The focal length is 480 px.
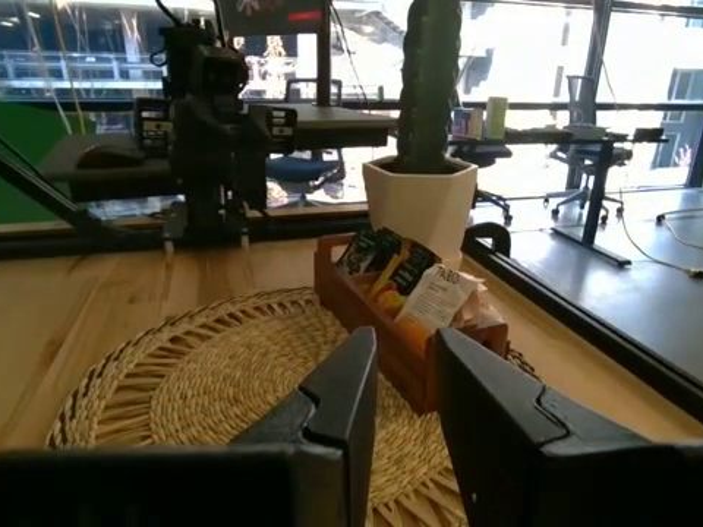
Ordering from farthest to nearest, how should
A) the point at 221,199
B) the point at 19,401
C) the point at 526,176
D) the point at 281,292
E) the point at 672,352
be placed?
1. the point at 526,176
2. the point at 672,352
3. the point at 221,199
4. the point at 281,292
5. the point at 19,401

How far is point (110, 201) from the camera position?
0.894 metres

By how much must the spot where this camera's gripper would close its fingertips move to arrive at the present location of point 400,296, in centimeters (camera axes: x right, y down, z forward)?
(2.9, 0.9, 31.0)

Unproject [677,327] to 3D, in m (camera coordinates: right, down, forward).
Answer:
(1.494, 0.292, 2.141)

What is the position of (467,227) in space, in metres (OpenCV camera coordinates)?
(0.171, -0.052, 0.701)

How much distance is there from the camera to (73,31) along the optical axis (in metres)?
3.158

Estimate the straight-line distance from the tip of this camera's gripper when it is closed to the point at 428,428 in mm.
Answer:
256

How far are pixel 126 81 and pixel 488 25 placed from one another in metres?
2.588

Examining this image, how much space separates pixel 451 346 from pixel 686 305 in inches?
110.46

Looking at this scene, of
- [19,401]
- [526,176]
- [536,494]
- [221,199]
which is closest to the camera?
[536,494]

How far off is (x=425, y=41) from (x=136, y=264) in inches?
18.00

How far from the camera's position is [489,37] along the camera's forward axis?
3548 mm

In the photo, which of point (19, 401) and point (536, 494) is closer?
point (536, 494)

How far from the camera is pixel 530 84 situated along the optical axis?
3716 mm

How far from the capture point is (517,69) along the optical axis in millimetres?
3663

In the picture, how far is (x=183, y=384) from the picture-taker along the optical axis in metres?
0.393

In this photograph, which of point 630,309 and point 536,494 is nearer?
point 536,494

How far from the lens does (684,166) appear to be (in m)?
4.355

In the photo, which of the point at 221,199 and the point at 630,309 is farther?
the point at 630,309

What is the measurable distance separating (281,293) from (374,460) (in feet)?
0.903

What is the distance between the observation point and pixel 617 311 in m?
2.304

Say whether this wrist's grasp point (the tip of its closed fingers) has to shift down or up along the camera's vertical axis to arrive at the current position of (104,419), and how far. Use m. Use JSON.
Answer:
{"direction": "down", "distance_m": 0.093}

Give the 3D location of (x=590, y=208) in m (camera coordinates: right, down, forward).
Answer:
(1.543, -0.353, 3.049)

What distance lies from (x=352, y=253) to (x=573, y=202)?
141.38 inches

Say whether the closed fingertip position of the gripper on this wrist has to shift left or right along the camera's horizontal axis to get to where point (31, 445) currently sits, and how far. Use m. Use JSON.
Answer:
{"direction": "left", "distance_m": 0.228}

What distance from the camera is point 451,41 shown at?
562 mm

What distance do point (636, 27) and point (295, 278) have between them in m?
4.511
